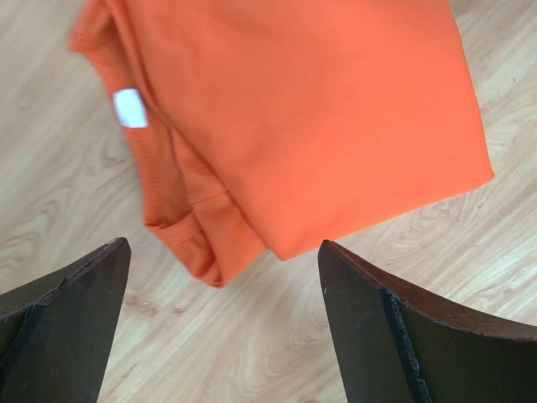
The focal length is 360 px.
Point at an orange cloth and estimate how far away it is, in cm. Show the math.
Pixel: (313, 133)
Endpoints: (133, 151), (456, 27)
Span in pixels = √((456 − 133)² + (151 − 27)²) = 346 px
Actual span ≈ 22.1 cm
Depth = focal length × actual span / span in pixels = 360 × 22.1 / 346 = 23.0 cm
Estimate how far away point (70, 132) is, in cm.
26.0
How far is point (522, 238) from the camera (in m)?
0.276
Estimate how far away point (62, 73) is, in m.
0.252
